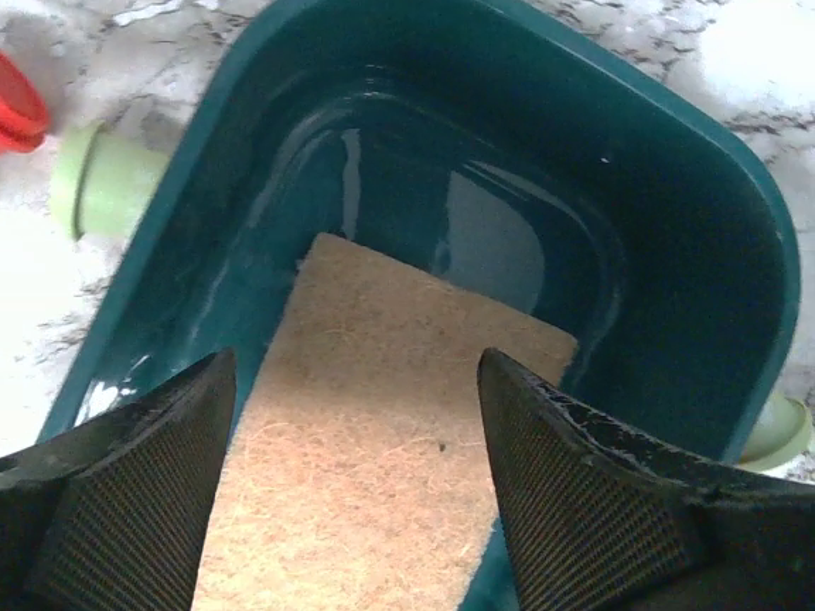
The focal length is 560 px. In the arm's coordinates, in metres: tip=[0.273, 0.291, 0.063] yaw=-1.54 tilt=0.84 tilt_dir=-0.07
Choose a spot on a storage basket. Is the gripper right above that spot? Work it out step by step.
Storage basket: pixel (702, 212)
Where the gripper would land: (337, 348)
Gap right in the picture ≈ 0.109 m
Gap up in the picture ≈ 0.044 m
Picture right, in the arm's axes = (cos(yaw), sin(yaw)) = (cos(-1.54), sin(-1.54)) = (0.031, -1.000)
Picture up, in the arm's axes = (-sin(yaw), cos(yaw)) = (1.000, 0.031)
Move = gap right × picture right + gap up × picture up = 0.109 × (0.031, -1.000) + 0.044 × (1.000, 0.031) = (0.047, -0.108) m
Target = tip + move = (0.273, 0.291) + (0.047, -0.108) = (0.320, 0.183) m
Distance to move = √(0.047² + (-0.108)²) = 0.118 m
Lined up (within 0.02 m)? 0.118 ≥ 0.02, so no
